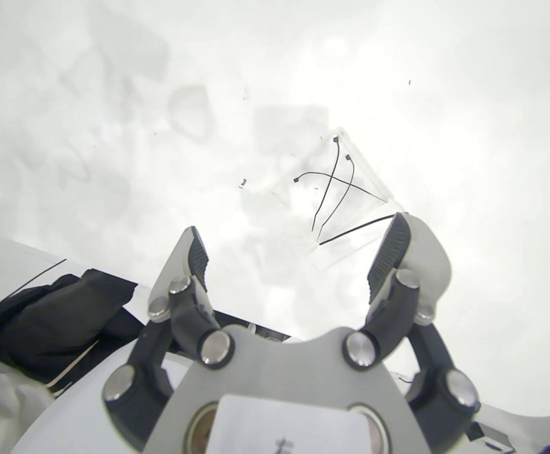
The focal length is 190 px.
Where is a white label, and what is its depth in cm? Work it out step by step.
Location: (247, 424)
Edge pixels: (213, 424), (368, 424)
Size in pixels = 368 - 213 = 155 px
Physical size ≈ 3.6 cm
Depth = focal length × physical size / size in pixels = 190 × 3.6 / 155 = 4.4 cm
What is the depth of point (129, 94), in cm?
18.2
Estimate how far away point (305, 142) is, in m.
0.178
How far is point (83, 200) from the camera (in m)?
0.237
